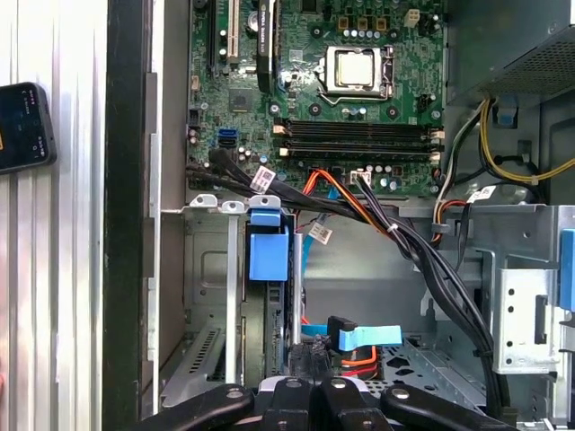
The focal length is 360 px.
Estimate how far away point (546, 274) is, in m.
0.20
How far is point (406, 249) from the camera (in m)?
0.29
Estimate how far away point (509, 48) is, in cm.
25.9
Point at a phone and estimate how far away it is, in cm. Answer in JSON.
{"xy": [22, 125], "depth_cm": 33.2}
